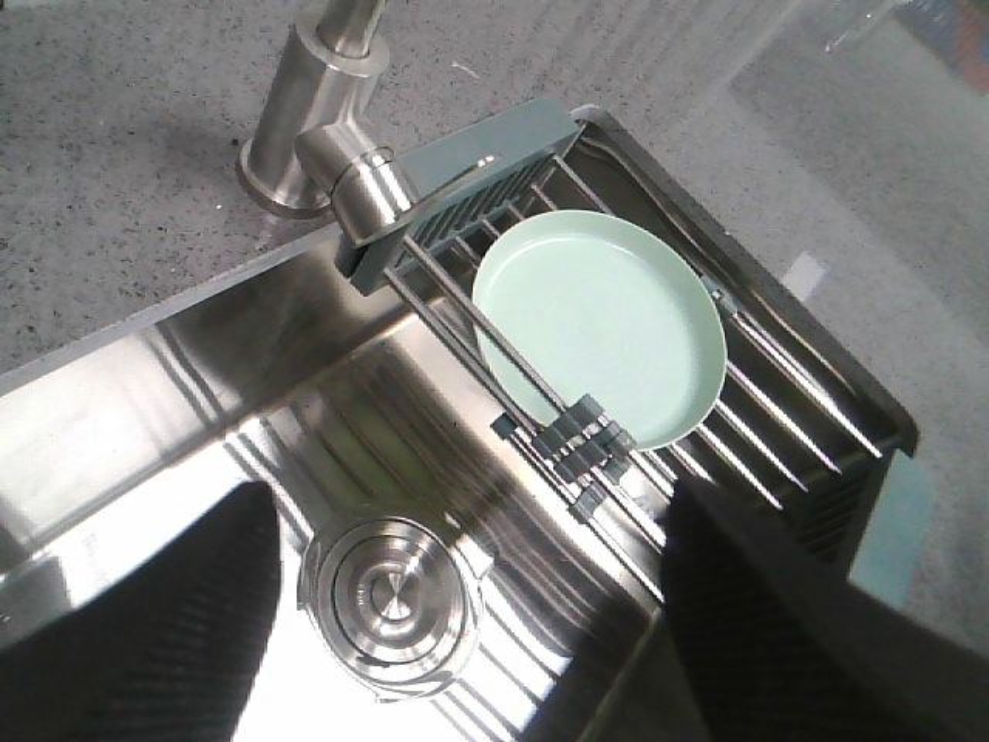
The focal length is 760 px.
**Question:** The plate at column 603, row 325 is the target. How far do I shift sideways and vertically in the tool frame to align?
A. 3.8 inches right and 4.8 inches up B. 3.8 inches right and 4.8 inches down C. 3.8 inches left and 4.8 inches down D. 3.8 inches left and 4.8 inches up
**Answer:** B

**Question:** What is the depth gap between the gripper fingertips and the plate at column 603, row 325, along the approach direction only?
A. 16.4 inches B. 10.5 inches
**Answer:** A

